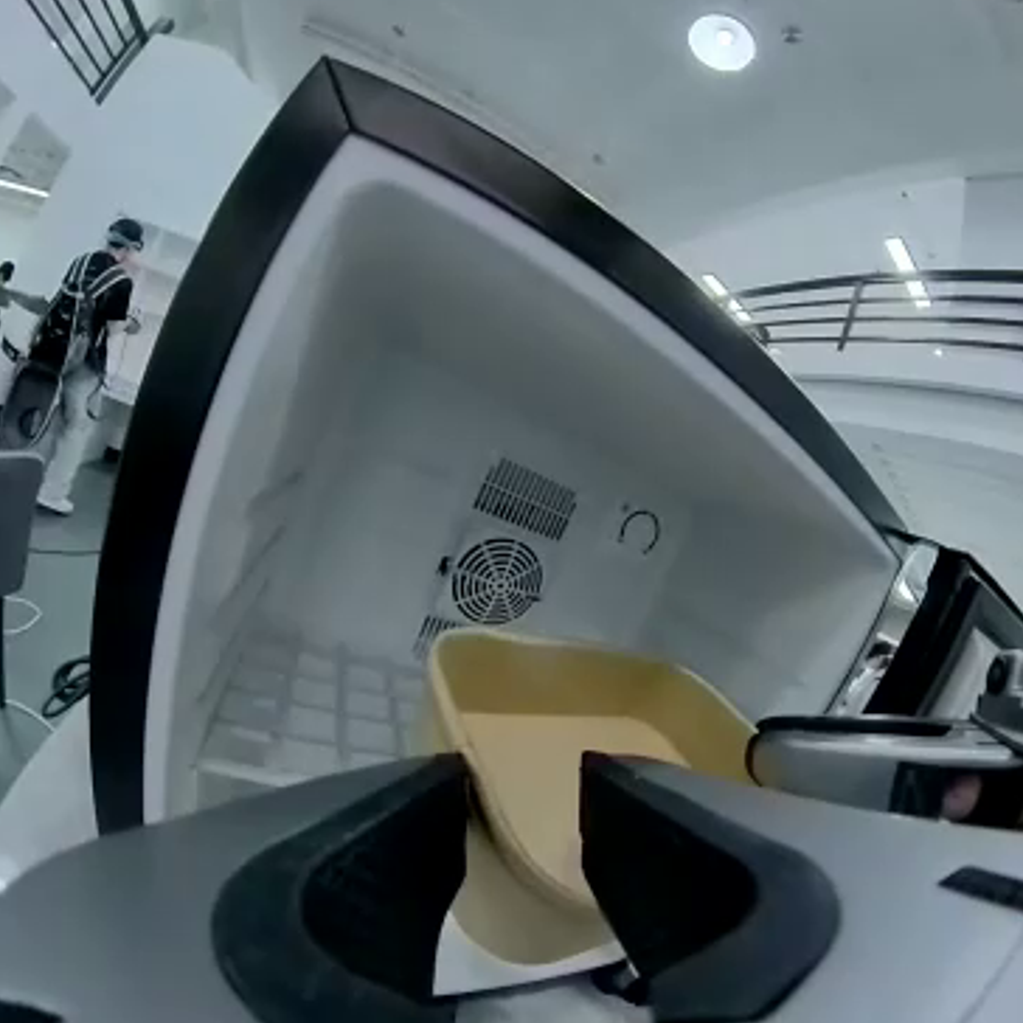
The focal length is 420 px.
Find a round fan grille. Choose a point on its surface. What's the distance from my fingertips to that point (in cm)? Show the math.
Where the fingertips would meet: pixel (549, 743), depth ≈ 11.0 cm
Round fan grille: pixel (496, 583), depth ≈ 35.6 cm
Ahead = object depth − fingertip depth = 35.6 − 11.0 = 24.6 cm
Right of the fingertips ≈ -2.9 cm
Down from the fingertips ≈ -2.4 cm
Distance = √(ahead² + right² + down²) = √(24.6² + (-2.9)² + (-2.4)²) = 24.9 cm
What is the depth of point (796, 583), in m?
0.299
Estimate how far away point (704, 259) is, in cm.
366.4
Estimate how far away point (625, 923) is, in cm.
8.5
